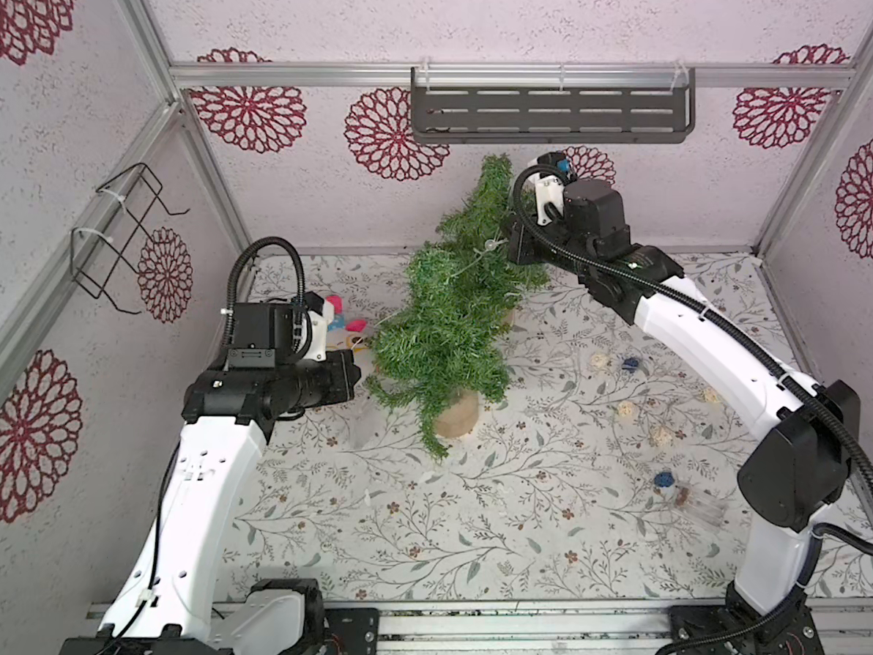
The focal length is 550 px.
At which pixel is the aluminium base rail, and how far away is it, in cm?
(605, 639), 76.7 cm
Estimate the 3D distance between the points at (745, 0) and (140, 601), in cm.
107.9
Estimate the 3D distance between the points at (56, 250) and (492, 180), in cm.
59.8
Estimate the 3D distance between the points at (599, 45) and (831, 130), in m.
0.476
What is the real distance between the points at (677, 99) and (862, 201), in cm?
38.1
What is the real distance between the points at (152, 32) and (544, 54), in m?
0.638
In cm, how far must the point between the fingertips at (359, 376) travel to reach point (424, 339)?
11.8
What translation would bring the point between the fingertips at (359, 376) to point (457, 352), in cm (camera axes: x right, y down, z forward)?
14.3, -4.0, -5.6
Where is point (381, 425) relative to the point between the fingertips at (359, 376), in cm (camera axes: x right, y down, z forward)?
-0.2, 11.0, 17.9
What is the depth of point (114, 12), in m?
0.839
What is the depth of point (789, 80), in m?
0.961
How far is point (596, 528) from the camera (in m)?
0.859
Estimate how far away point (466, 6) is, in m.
0.871
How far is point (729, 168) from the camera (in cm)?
112.8
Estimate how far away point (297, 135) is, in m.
1.052
